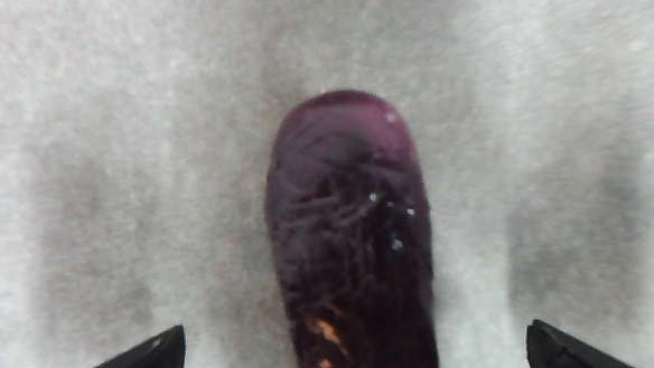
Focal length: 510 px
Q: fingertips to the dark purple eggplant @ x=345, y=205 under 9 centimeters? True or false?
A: true
